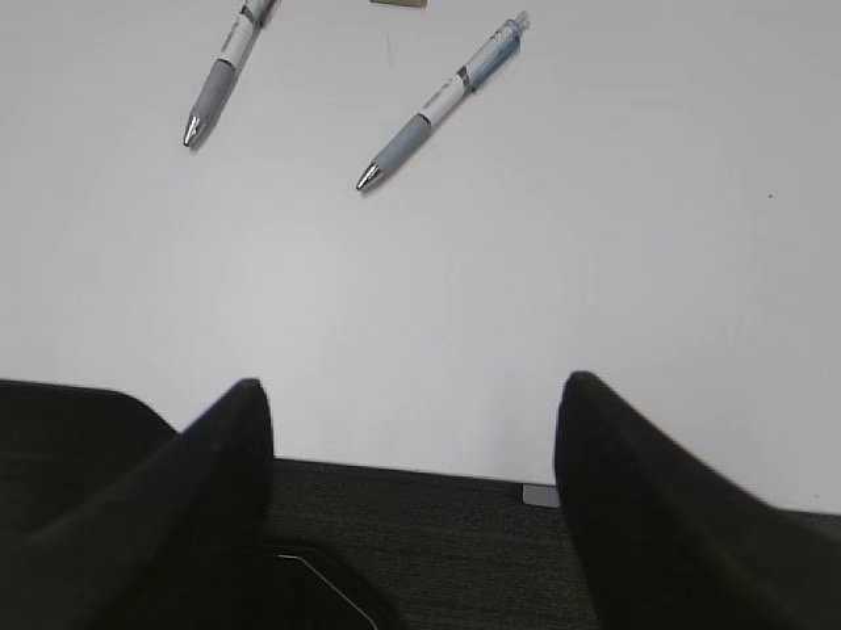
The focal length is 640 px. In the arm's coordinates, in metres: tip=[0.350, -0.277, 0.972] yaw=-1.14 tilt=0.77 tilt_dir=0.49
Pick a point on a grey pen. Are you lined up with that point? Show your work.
Grey pen: pixel (503, 45)
Going straight down, the gripper lands at: (433, 481)
Error right in the picture ≈ 0.046 m
Error up in the picture ≈ 0.235 m
Picture right, in the arm's axes = (cos(yaw), sin(yaw)) = (cos(-1.14), sin(-1.14)) = (0.418, -0.909)
Picture up, in the arm's axes = (-sin(yaw), cos(yaw)) = (0.909, 0.418)
Move = error right × picture right + error up × picture up = 0.046 × (0.418, -0.909) + 0.235 × (0.909, 0.418) = (0.233, 0.056) m
New position = tip + move = (0.350, -0.277) + (0.233, 0.056) = (0.583, -0.221) m
Distance to move = √(0.233² + 0.056²) = 0.240 m
Lined up (within 0.02 m)? 0.240 ≥ 0.02, so no
